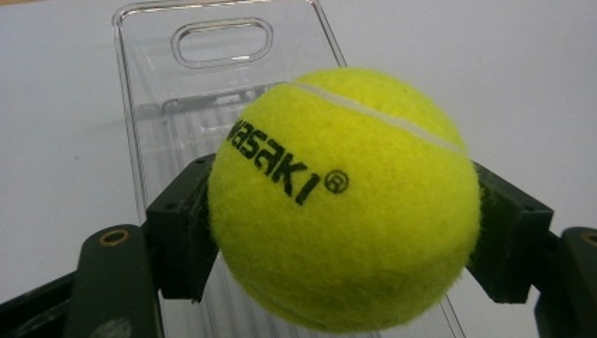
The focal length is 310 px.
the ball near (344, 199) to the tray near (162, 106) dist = 0.200 meters
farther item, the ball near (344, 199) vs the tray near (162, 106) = the tray
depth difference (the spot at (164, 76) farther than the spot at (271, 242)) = 0.147 meters
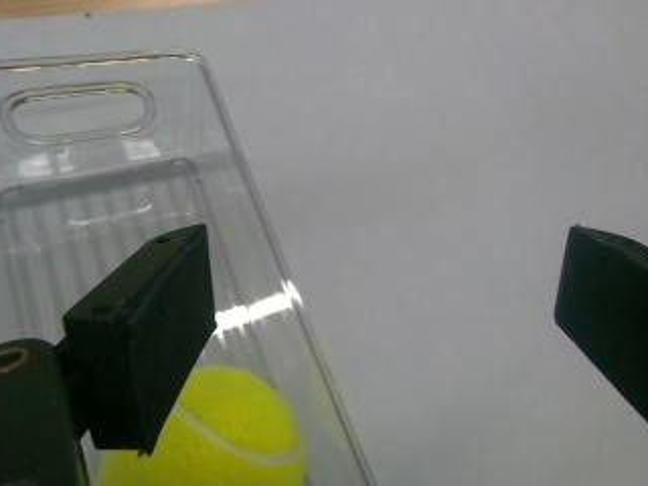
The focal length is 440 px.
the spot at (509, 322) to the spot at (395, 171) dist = 0.116 meters
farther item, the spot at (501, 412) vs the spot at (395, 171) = the spot at (395, 171)
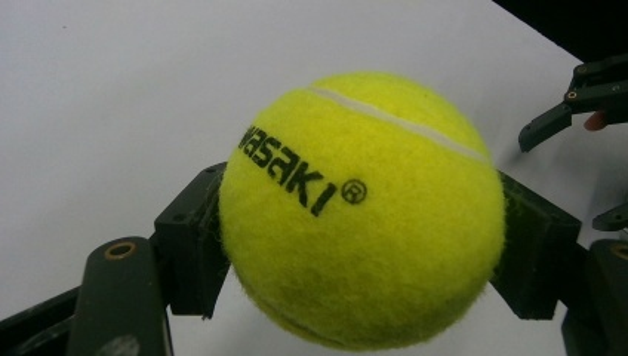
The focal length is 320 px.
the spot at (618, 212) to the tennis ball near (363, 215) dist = 0.230 meters
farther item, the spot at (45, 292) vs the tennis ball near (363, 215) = the spot at (45, 292)
